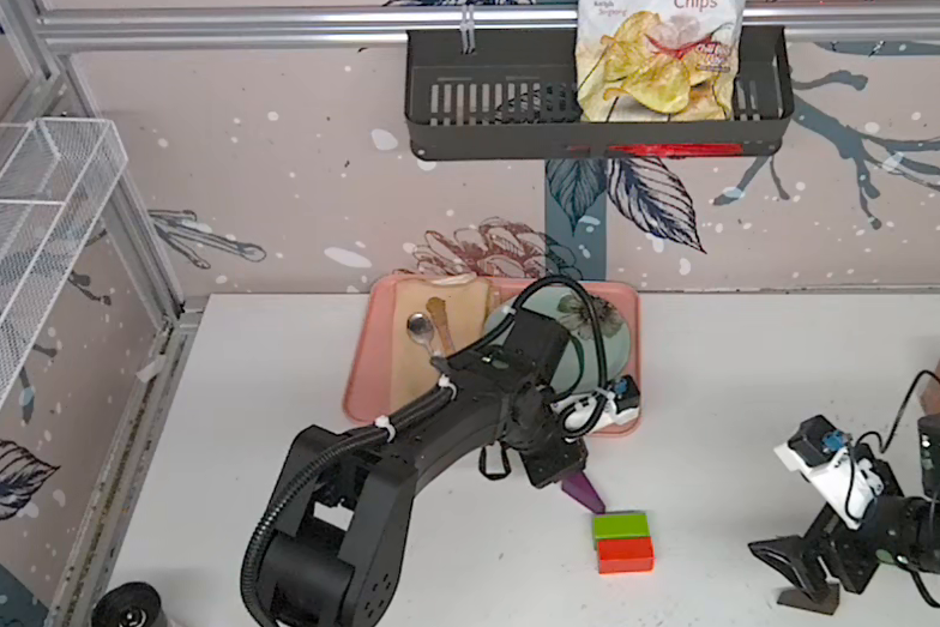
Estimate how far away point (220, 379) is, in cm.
114.5
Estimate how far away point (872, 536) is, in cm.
70.8
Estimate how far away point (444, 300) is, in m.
1.220
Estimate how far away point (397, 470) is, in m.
0.601
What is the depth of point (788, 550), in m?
0.720
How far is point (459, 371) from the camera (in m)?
0.779
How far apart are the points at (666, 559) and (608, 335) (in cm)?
32.7
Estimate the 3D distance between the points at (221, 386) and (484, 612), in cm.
47.3
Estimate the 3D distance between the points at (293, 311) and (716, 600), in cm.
69.5
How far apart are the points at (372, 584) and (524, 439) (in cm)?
31.5
